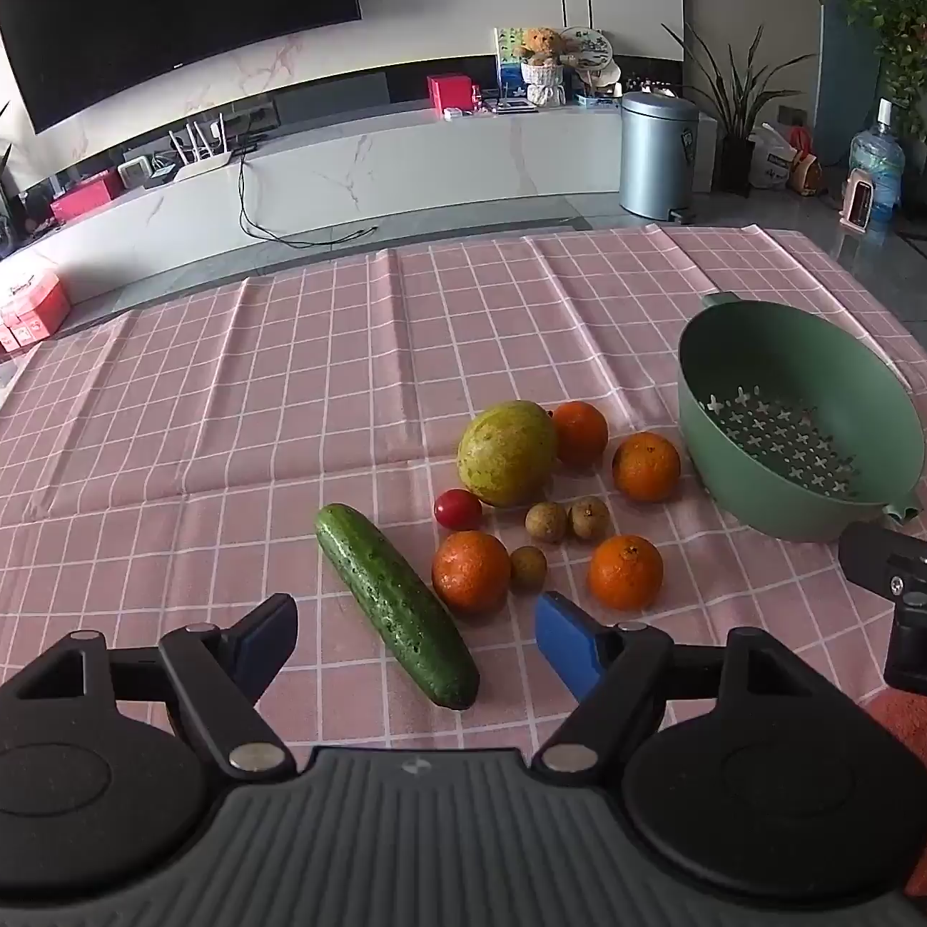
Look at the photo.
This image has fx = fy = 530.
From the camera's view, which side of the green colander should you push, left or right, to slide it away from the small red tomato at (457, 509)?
left
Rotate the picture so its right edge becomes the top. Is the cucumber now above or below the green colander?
below
